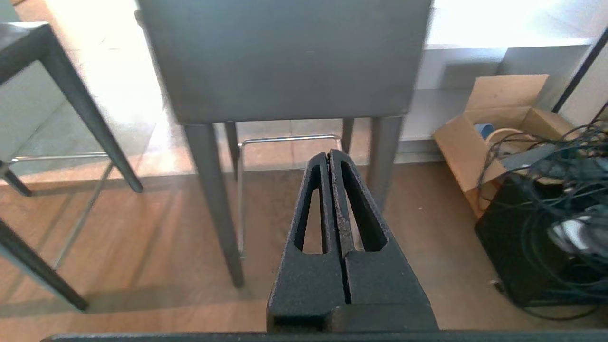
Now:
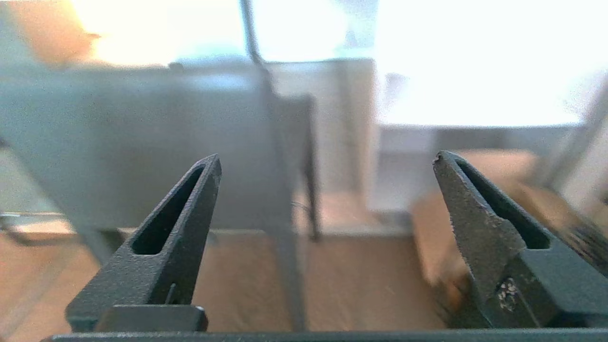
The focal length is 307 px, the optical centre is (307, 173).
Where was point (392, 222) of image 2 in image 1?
[410, 151]
